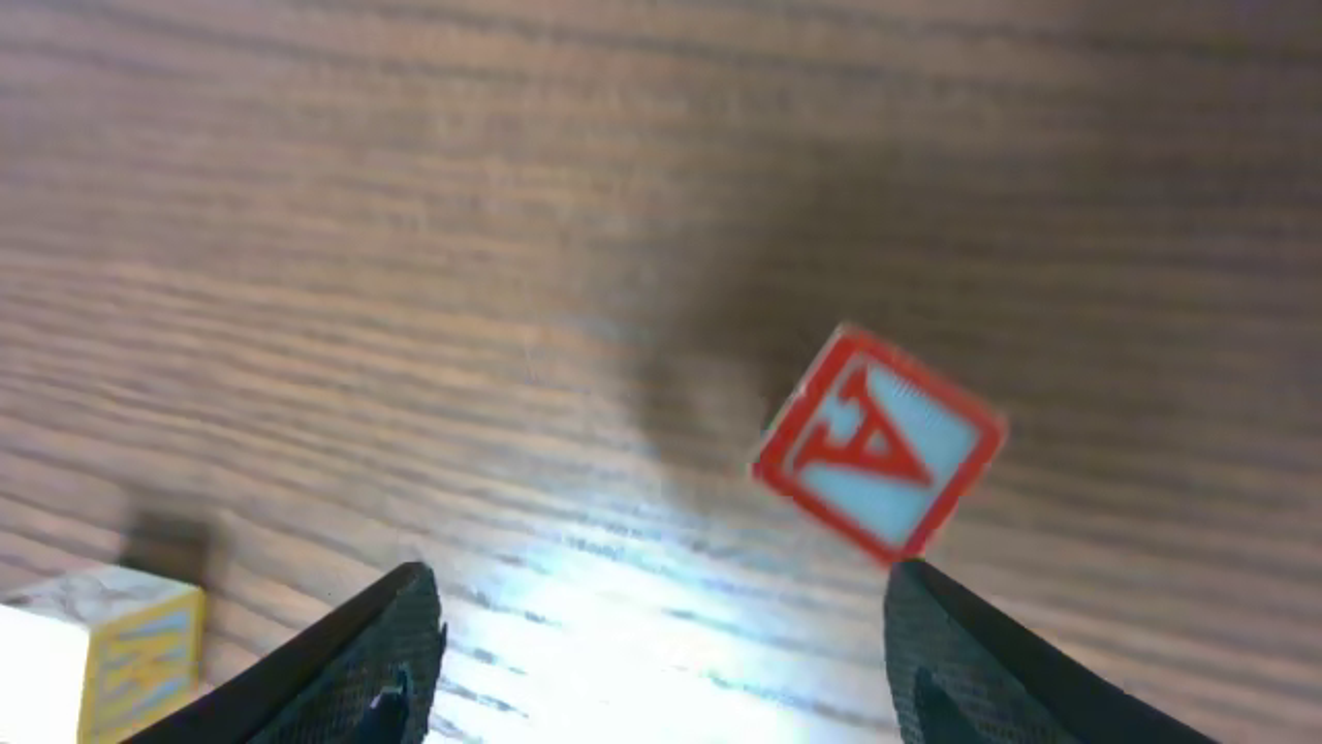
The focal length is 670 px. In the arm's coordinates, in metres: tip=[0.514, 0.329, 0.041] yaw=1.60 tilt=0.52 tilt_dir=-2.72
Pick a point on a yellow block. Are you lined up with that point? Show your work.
Yellow block: pixel (93, 652)
Where the gripper would land: (705, 543)
Error right in the picture ≈ -0.131 m
Error up in the picture ≈ -0.024 m
Picture right, in the arm's axes = (cos(yaw), sin(yaw)) = (cos(1.60), sin(1.60)) = (-0.029, 1.000)
Picture up, in the arm's axes = (-sin(yaw), cos(yaw)) = (-1.000, -0.029)
Move = error right · picture right + error up · picture up = -0.131 · (-0.029, 1.000) + (-0.024) · (-1.000, -0.029) = (0.028, -0.130) m
Goal = tip + move = (0.514, 0.329) + (0.028, -0.130) = (0.542, 0.199) m
Length of the move = √(0.028² + (-0.130)²) = 0.133 m
Lined up (within 0.02 m)? 0.133 ≥ 0.02, so no
